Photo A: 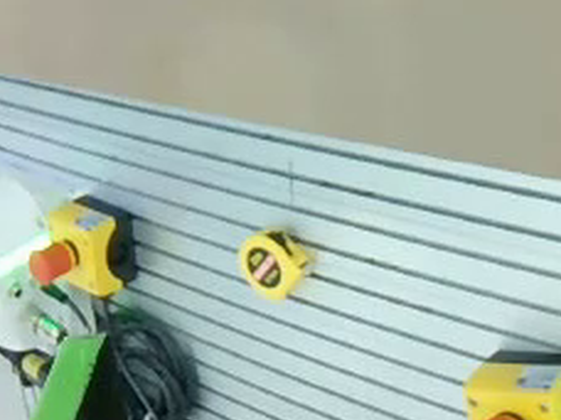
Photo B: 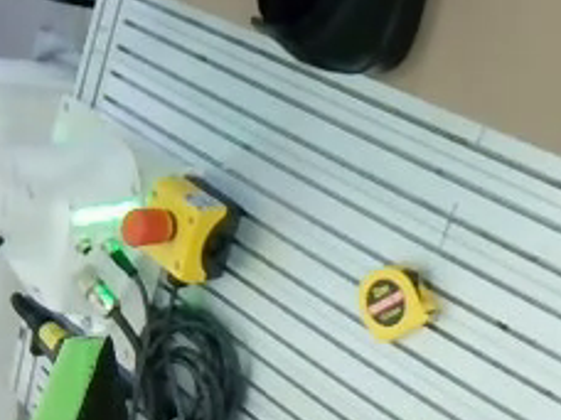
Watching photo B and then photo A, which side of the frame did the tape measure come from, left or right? Right.
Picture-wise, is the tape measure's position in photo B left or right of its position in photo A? Right.
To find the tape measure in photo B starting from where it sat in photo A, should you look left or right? Right.
